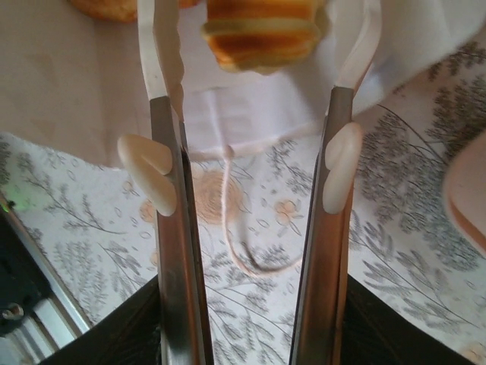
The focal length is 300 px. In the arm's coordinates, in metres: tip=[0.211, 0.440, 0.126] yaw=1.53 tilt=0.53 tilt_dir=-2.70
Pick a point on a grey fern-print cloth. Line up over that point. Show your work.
Grey fern-print cloth: at (85, 213)
Going straight down, the gripper lands at: (292, 230)
Offset right in the picture ≈ -0.175 m
Offset up in the picture ≈ 0.009 m
Picture right, in the arm's axes = (cos(yaw), sin(yaw)) = (cos(1.53), sin(1.53)) = (0.041, 0.999)
Picture up, in the arm's axes = (-sin(yaw), cos(yaw)) = (-0.999, 0.041)
Move = offset right × picture right + offset up × picture up = -0.175 × (0.041, 0.999) + 0.009 × (-0.999, 0.041) = (-0.016, -0.174) m
New position = tip + move = (0.211, 0.440) + (-0.016, -0.174) = (0.195, 0.266) m
Length of the move = √((-0.016)² + (-0.174)²) = 0.175 m
Lined up before moving (within 0.02 m)? 0.175 ≥ 0.02, so no
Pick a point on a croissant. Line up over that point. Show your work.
Croissant: at (260, 36)
Going straight down, the gripper lands at: (292, 230)
Offset right in the picture ≈ -0.007 m
Offset up in the picture ≈ 0.108 m
Picture right, in the arm's axes = (cos(yaw), sin(yaw)) = (cos(1.53), sin(1.53)) = (0.041, 0.999)
Picture up, in the arm's axes = (-sin(yaw), cos(yaw)) = (-0.999, 0.041)
Move = offset right × picture right + offset up × picture up = -0.007 × (0.041, 0.999) + 0.108 × (-0.999, 0.041) = (-0.108, -0.003) m
New position = tip + move = (0.211, 0.440) + (-0.108, -0.003) = (0.103, 0.437) m
Length of the move = √((-0.108)² + (-0.003)²) = 0.108 m
Lined up before moving (within 0.02 m)? 0.108 ≥ 0.02, so no
